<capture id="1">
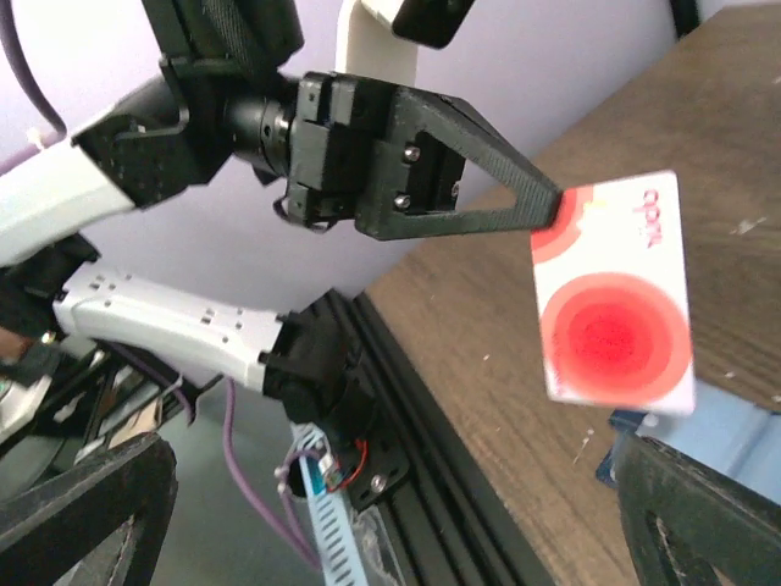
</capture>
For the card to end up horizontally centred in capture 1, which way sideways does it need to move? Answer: left
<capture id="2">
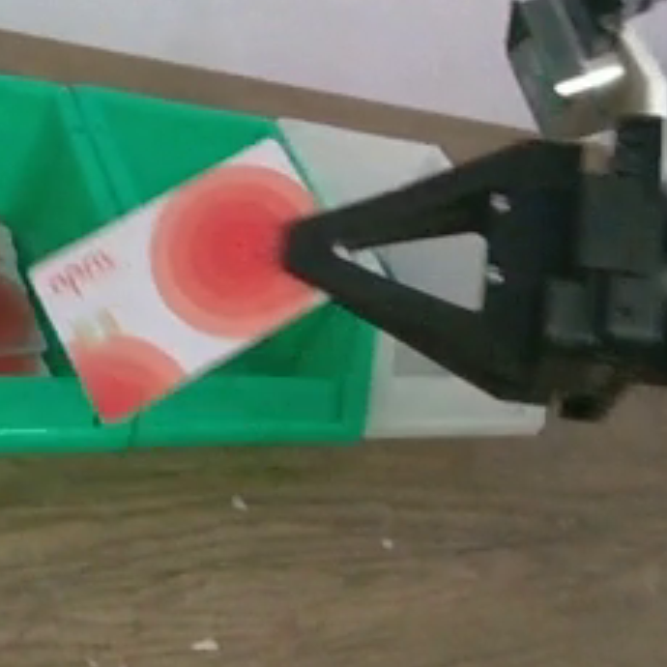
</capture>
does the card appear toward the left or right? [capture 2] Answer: left
